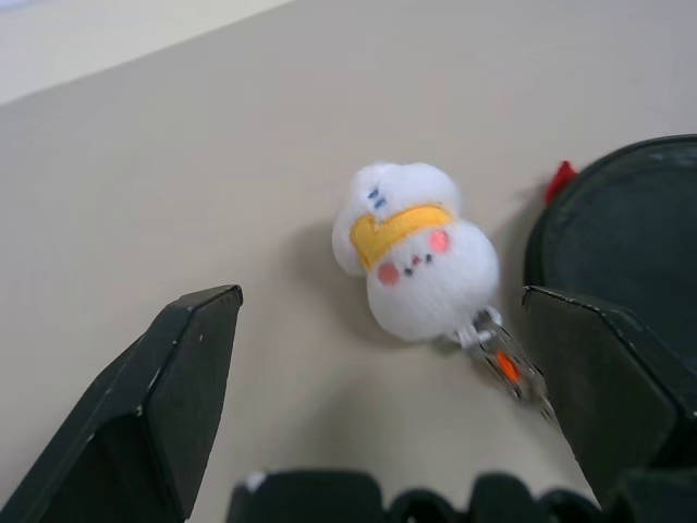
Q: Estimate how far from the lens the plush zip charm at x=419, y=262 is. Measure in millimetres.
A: Around 153 mm.
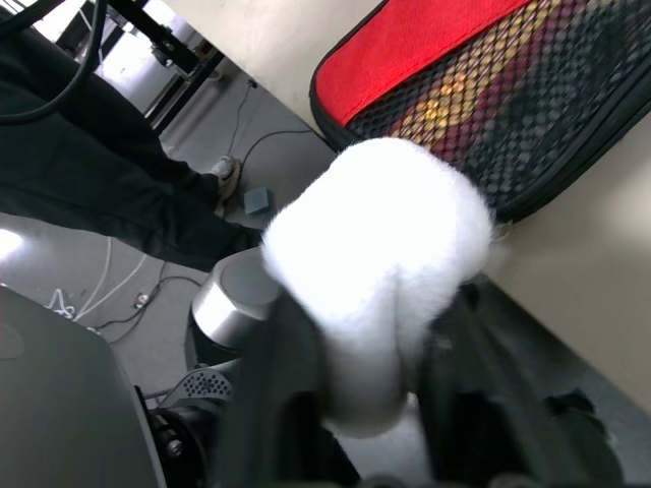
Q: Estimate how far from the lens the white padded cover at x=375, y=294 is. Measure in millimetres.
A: Around 62 mm.
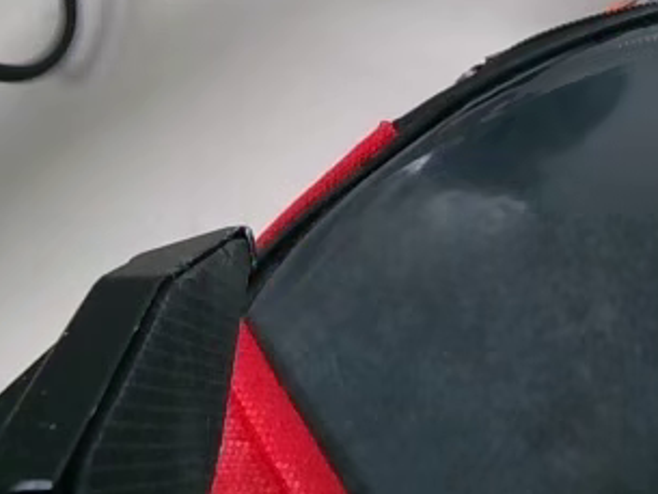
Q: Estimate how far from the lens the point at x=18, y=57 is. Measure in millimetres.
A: Around 282 mm.
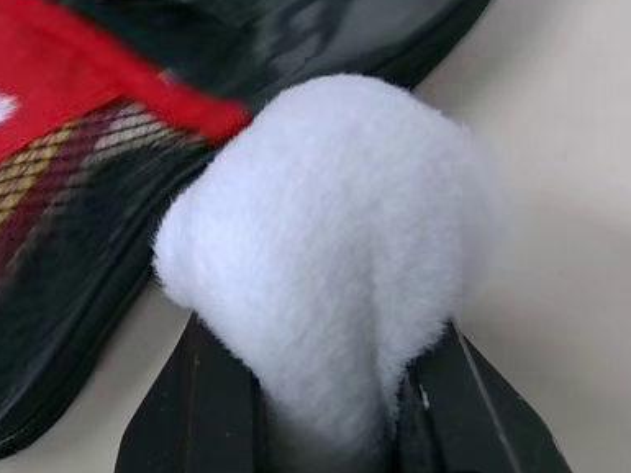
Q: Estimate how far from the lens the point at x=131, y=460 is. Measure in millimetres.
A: Around 59 mm.
